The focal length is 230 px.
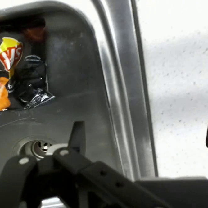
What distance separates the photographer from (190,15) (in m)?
0.263

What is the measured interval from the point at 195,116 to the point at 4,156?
28.5cm

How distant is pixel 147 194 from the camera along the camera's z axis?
77 millimetres

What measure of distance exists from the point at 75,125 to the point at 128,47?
154 mm

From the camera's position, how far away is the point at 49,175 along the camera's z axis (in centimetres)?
11.2

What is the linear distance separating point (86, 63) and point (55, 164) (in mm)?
193

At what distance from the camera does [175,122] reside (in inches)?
12.15

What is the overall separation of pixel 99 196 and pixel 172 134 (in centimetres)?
24.9

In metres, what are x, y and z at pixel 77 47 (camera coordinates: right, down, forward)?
(-0.033, -0.069, 0.278)

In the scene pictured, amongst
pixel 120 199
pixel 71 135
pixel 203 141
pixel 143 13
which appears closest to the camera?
pixel 120 199

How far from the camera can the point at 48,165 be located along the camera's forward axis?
0.113 meters

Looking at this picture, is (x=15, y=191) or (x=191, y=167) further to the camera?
(x=191, y=167)

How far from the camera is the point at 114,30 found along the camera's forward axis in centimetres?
26.1

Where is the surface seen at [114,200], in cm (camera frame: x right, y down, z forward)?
(0.4, 3.3, 7.8)

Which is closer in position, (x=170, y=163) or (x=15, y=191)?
(x=15, y=191)

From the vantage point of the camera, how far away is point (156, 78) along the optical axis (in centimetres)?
28.8

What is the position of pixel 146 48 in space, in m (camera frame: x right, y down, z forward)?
(0.051, -0.067, 0.277)

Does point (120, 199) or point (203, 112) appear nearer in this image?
point (120, 199)

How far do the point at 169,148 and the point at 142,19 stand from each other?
0.583ft

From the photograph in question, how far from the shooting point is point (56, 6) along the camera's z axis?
0.820ft

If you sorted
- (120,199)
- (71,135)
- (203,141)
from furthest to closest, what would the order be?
(203,141) → (71,135) → (120,199)

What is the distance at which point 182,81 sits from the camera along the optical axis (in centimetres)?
28.8

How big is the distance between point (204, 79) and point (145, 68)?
7.5cm
